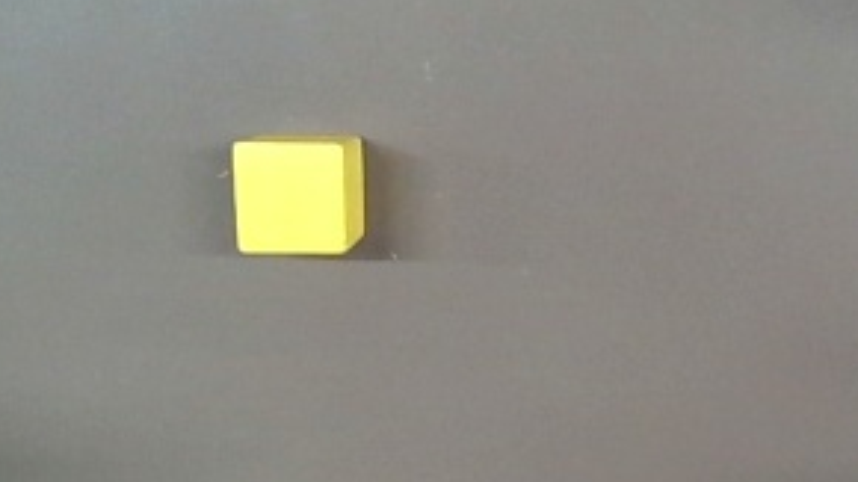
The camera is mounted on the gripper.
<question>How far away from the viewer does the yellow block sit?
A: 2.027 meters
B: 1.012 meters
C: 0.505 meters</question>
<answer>C</answer>
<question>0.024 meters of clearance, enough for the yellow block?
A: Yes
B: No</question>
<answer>B</answer>
